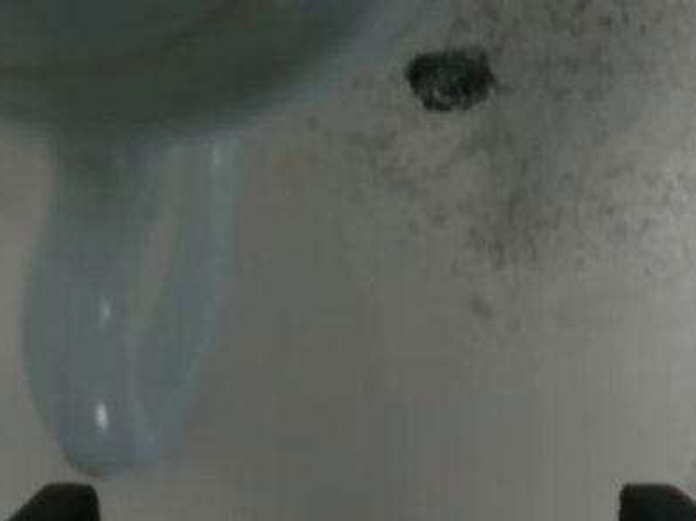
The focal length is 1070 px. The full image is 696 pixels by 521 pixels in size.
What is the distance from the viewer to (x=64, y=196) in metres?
0.167

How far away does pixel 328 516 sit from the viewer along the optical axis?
191 millimetres

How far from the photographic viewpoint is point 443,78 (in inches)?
5.90

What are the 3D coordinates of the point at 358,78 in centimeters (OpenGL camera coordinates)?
(0.1, 2.6, -15.2)

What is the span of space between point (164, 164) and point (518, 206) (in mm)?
54

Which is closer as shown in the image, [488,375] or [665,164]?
[665,164]

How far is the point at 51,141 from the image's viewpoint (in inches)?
6.44

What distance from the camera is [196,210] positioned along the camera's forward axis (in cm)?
16.5

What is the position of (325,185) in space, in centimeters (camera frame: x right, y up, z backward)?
(-0.3, 1.1, -16.0)

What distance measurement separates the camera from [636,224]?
15.7 cm

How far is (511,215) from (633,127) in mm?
21

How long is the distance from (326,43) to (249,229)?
3.3 cm

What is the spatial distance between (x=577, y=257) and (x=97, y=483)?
96mm

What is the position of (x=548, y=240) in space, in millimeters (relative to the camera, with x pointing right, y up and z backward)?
(30, 3, -160)

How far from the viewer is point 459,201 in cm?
15.9

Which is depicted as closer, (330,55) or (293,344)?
(330,55)

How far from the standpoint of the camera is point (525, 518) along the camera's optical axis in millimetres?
186

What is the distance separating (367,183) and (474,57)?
2.5 cm

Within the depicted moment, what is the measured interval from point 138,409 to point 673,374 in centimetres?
8.9

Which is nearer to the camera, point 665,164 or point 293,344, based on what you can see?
point 665,164

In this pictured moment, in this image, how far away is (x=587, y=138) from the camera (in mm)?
152
